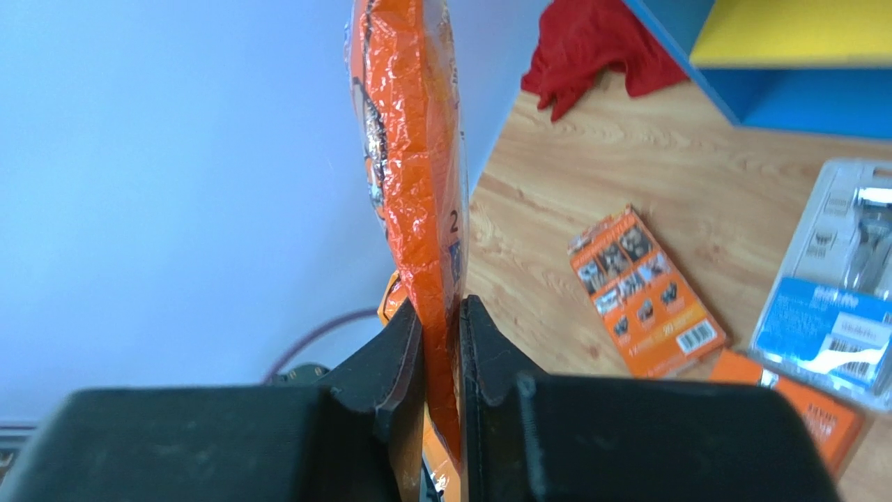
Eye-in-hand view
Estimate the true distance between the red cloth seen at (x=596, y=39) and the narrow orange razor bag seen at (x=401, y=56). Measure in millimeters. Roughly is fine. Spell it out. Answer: six hundred ten millimetres
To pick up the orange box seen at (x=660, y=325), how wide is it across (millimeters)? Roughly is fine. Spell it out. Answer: ninety-six millimetres
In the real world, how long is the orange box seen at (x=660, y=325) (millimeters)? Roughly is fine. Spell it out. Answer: one hundred ninety millimetres
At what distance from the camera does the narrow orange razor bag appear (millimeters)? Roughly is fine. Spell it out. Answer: ninety millimetres
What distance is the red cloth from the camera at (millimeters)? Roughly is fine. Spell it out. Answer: six hundred four millimetres
